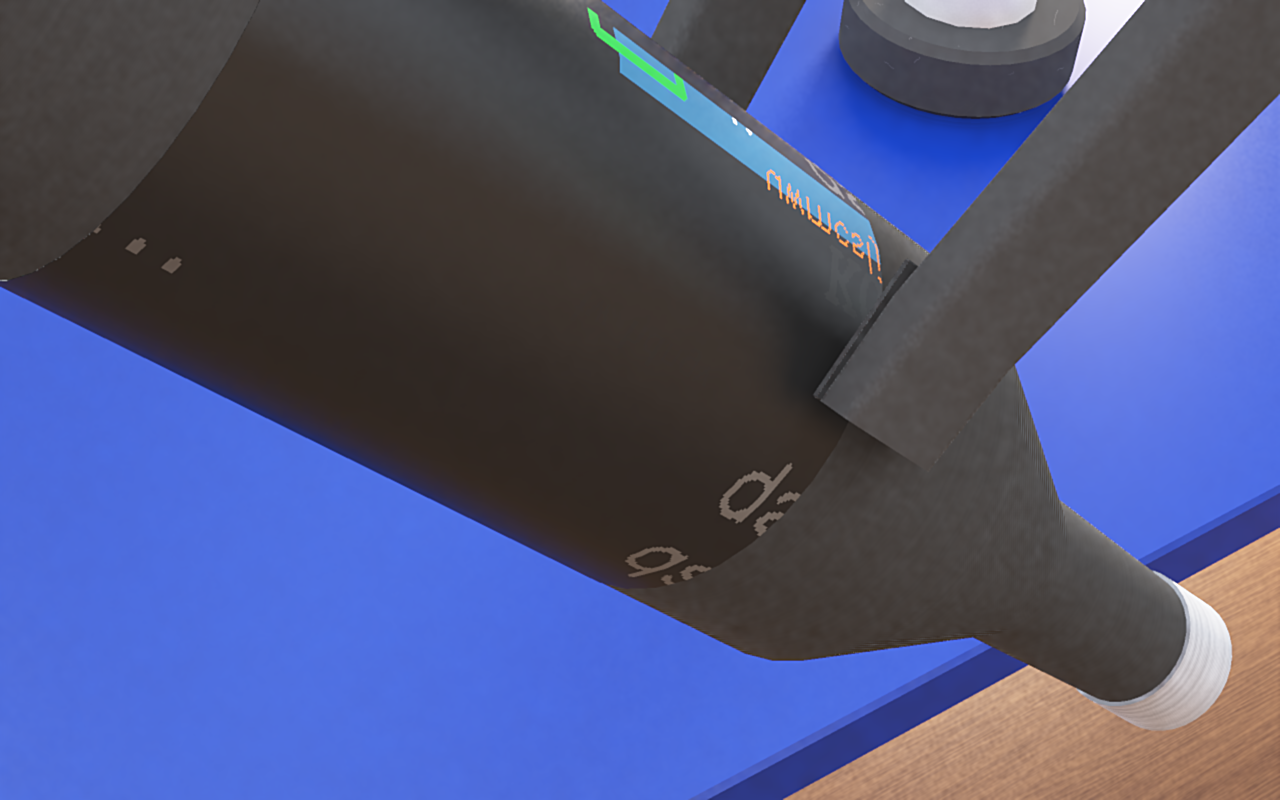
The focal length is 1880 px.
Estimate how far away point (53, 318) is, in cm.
70.9
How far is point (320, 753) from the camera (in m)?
0.574
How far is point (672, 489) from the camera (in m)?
0.268
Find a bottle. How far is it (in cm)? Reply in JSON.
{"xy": [553, 317], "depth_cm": 24.4}
